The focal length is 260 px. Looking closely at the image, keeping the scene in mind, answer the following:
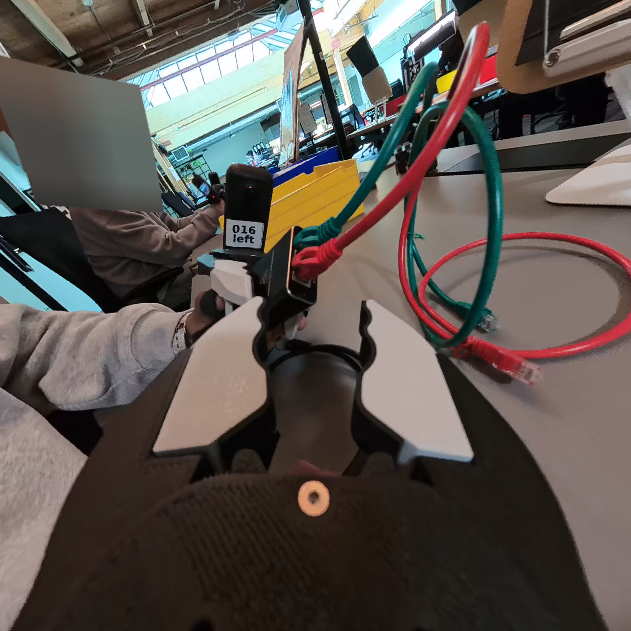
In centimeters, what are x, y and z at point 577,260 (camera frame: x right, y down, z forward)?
(22.8, -4.8, 23.0)

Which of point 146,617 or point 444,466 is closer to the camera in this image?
point 146,617

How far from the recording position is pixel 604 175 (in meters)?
0.31

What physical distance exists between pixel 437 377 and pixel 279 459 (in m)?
0.16

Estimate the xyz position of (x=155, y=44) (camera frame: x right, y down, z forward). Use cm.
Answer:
(-273.0, -462.7, 452.0)

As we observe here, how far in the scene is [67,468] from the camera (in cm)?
24.5

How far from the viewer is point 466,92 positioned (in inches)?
3.57

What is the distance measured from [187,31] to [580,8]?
6.83 meters

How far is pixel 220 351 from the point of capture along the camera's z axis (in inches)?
3.62

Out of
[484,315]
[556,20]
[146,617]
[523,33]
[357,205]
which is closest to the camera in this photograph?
[146,617]

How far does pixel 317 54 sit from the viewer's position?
1324 mm

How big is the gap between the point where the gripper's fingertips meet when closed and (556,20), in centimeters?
34.4

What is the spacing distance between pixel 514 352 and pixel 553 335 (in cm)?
3.3

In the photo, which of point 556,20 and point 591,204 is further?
point 591,204

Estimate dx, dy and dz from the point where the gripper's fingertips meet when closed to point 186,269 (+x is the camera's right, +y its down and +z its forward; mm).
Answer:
(-512, -176, 905)

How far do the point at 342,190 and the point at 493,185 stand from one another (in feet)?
1.46

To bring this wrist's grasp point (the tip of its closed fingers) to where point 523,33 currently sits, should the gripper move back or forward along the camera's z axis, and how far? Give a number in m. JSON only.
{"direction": "forward", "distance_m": 0.115}

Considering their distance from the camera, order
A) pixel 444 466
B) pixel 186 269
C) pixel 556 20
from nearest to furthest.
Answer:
pixel 444 466 < pixel 556 20 < pixel 186 269

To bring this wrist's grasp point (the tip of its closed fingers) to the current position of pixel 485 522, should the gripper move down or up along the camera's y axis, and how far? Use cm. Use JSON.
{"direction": "down", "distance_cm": 4.7}

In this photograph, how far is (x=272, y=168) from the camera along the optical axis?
143.7cm

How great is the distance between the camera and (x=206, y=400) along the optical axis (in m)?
0.07

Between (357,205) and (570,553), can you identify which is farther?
(357,205)

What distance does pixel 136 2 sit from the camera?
3.62 meters

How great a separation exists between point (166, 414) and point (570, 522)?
17.1 centimetres

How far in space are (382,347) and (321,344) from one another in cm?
18.6

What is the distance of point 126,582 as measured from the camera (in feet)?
0.13

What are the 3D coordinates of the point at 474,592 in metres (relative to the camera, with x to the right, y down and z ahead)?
(0.024, 0.042, 0.040)
